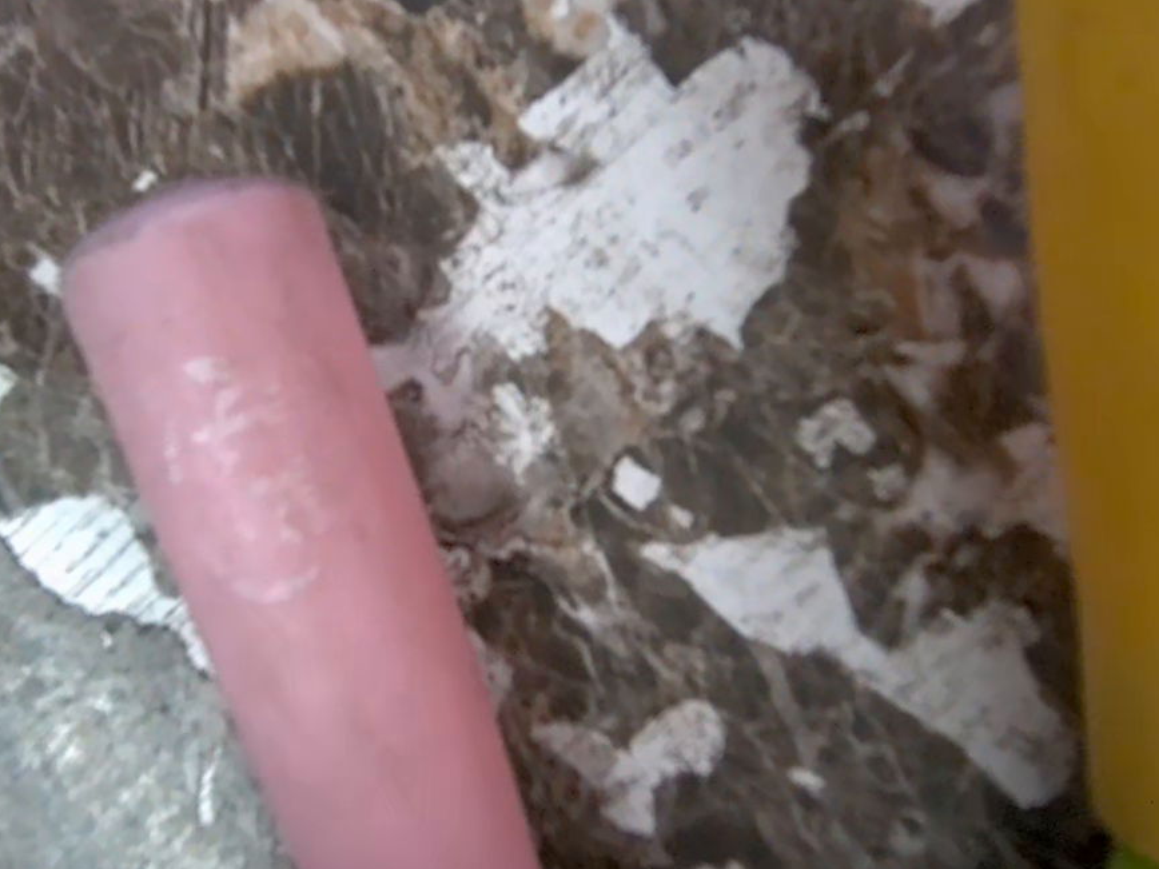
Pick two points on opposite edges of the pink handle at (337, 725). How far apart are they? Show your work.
Physical size ≈ 2.2 cm
Edge pixels: (248, 757), (481, 675)
Size in pixels = √((481 - 248)² + (757 - 675)²) = 247 px
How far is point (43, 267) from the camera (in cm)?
10.6
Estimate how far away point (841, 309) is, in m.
0.101
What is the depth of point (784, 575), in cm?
10.0
